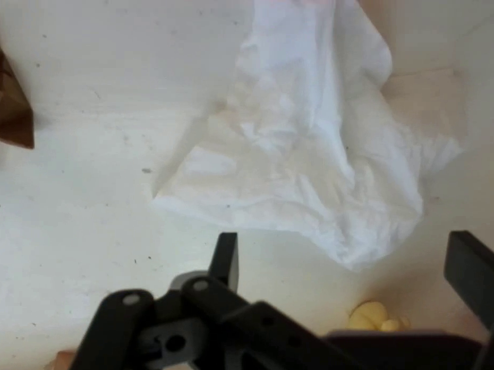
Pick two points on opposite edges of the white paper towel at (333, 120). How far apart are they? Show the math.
Physical size ≈ 14.2 cm
Opposite edges: (278, 229), (378, 34)
Apparent size = √((378 − 278)² + (229 − 34)²) = 219 px
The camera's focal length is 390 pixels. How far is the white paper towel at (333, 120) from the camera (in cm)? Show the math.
Distance = focal length × physical size / apparent size = 390 × 14.2 / 219 = 25.3 cm
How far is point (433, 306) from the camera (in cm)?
38.7
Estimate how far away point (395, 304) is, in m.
0.373
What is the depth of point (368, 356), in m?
0.087
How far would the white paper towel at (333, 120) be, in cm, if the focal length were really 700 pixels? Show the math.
Distance = focal length × physical size / apparent size = 700 × 14.2 / 219 = 45.4 cm
